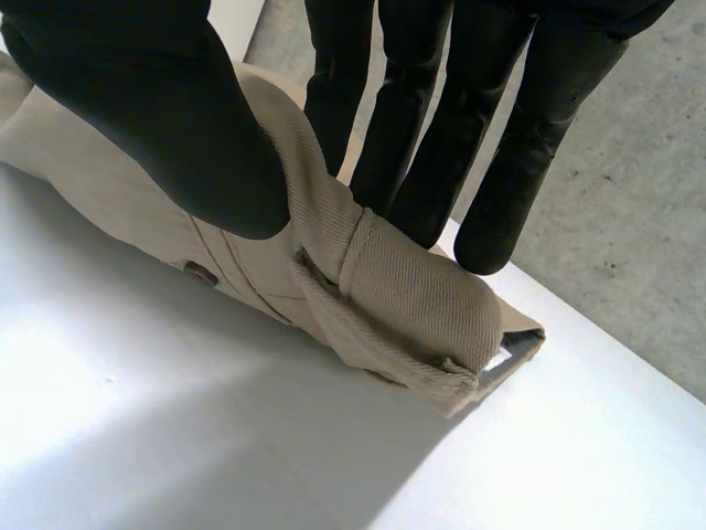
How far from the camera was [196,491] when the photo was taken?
156 mm

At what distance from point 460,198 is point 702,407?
411 mm

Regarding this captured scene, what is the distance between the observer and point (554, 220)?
0.616 meters

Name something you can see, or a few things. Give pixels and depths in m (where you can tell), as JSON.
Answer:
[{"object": "small button", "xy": [200, 273]}, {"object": "shorts", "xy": [408, 299]}, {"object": "counter", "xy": [167, 443], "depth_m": 0.166}]

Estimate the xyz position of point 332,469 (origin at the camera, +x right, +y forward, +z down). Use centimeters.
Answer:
(-0.7, 19.3, 9.3)

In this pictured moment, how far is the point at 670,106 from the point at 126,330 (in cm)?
63.5

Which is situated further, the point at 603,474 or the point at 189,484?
the point at 603,474

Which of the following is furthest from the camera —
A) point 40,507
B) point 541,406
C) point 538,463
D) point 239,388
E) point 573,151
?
point 573,151

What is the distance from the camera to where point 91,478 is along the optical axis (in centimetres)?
14.3

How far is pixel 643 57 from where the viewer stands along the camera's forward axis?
537 millimetres

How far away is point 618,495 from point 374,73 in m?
0.678

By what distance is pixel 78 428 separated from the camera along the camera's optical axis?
0.154 m

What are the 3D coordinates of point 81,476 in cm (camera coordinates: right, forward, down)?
(-8.9, 14.2, 7.1)

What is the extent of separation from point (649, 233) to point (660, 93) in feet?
0.569

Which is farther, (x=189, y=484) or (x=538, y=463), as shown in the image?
(x=538, y=463)

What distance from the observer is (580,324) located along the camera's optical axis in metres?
0.566

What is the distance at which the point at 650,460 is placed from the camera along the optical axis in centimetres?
35.2

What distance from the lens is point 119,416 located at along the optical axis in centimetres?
16.6
